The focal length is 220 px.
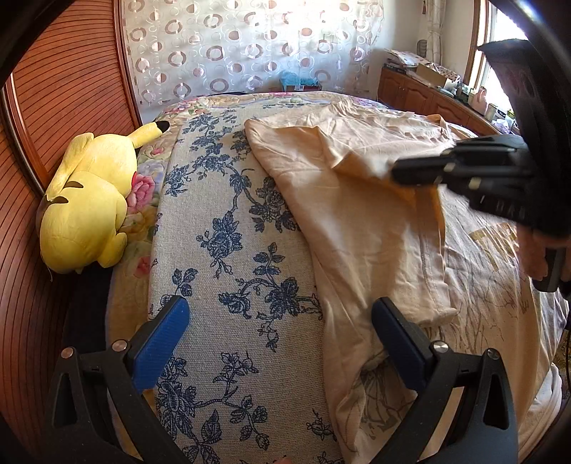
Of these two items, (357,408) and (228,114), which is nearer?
(357,408)

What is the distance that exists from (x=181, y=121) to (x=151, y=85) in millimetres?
1130

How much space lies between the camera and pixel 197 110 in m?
0.892

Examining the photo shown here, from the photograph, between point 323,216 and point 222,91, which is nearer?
point 323,216

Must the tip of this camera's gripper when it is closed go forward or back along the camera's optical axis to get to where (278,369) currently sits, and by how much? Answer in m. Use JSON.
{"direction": "back", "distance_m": 0.038}

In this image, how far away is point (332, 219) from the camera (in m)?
0.141

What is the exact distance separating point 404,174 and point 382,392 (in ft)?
0.458

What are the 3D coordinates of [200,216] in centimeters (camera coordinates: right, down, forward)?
(-5.6, -1.7, 14.8)

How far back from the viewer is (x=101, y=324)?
295mm

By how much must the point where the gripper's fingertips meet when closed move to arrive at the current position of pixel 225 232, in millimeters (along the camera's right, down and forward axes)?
(-35, -40, 10)

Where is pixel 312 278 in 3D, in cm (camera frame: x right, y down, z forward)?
(1.8, 2.1, 12.2)

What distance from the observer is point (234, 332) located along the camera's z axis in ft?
0.337

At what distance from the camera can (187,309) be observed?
105mm

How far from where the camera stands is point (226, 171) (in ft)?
0.586

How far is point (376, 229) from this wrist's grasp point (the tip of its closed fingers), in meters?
0.078

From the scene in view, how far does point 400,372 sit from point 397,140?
0.266m

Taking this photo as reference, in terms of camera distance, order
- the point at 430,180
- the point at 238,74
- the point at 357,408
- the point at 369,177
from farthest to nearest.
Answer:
1. the point at 238,74
2. the point at 369,177
3. the point at 430,180
4. the point at 357,408

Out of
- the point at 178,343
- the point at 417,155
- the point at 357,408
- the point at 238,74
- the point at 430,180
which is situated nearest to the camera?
the point at 357,408

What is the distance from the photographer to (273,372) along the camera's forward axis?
0.299 feet

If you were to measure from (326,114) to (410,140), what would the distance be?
11.9 centimetres

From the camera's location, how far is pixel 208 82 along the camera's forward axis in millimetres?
1418

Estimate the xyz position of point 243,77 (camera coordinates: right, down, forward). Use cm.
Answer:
(-30.3, -136.8, 146.1)

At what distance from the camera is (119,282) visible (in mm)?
352

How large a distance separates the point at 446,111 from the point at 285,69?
4.430 ft

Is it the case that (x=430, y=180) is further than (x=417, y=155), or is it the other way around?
(x=417, y=155)

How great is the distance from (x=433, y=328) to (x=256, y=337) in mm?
104

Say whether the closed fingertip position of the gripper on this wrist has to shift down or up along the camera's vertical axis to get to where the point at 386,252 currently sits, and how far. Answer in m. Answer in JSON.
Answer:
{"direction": "up", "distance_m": 0.027}
